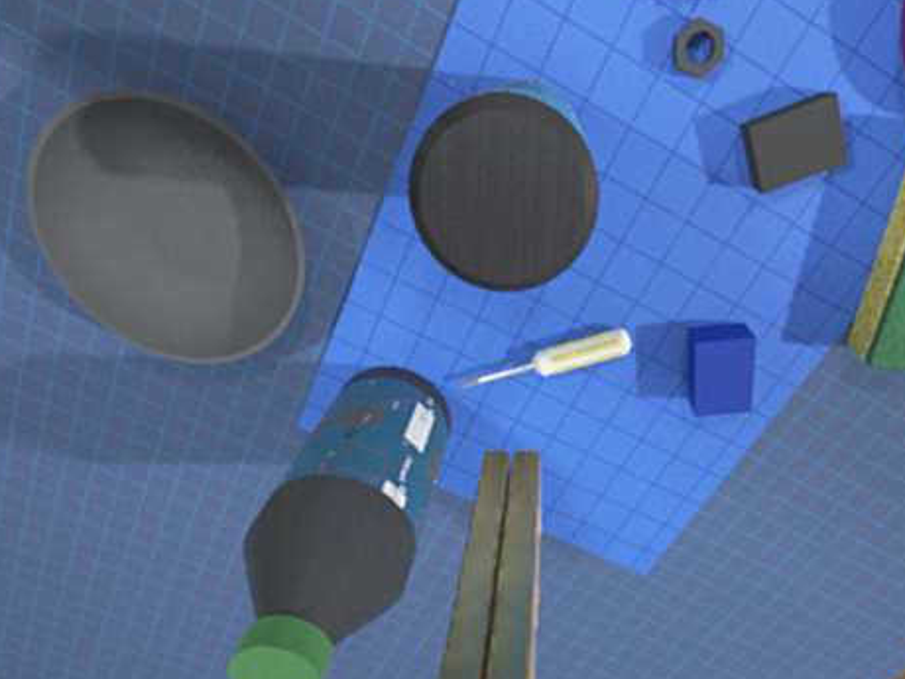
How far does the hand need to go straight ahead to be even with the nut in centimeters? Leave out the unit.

18.8

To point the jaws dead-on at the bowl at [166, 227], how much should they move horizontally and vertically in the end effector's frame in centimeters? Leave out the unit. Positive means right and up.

(-18.2, 1.4)

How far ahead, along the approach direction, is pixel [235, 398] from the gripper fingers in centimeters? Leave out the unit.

20.2

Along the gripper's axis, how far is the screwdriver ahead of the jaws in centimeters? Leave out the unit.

18.6

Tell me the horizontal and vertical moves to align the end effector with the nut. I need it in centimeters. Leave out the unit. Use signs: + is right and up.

(7.3, 8.9)

